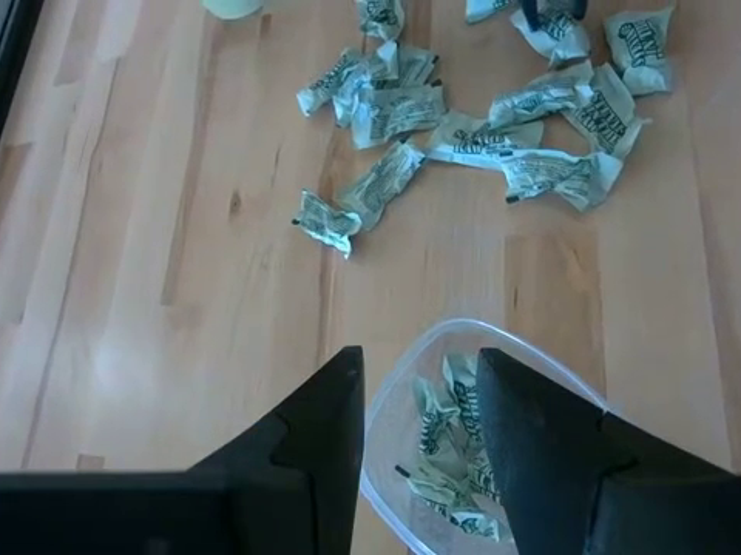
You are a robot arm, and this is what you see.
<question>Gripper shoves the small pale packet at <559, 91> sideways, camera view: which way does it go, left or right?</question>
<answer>right</answer>
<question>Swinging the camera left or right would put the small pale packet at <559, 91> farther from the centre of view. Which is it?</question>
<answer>left</answer>
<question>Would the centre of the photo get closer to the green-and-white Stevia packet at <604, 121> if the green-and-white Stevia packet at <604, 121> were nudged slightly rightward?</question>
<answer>no</answer>
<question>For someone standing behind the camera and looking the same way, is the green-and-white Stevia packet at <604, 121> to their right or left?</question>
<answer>right</answer>
